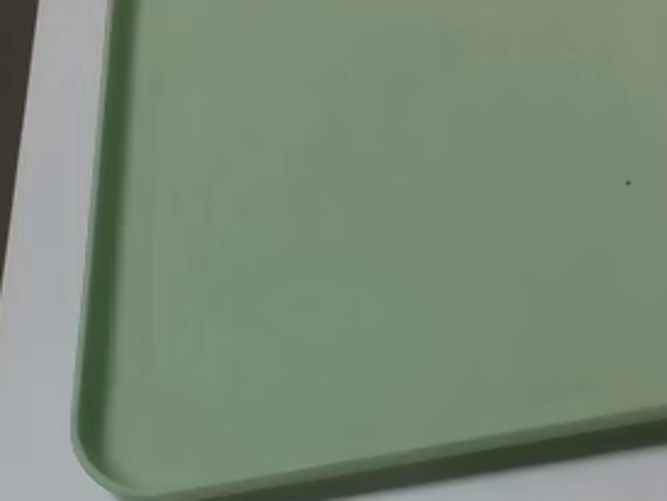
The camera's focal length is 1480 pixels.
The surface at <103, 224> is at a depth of 502 mm.
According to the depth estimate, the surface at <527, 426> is 407 mm from the camera.
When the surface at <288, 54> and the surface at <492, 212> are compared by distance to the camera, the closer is the surface at <492, 212>.
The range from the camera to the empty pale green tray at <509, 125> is 480 mm.
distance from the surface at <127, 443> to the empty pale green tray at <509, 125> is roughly 158 mm
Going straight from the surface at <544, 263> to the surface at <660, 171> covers 45 mm.
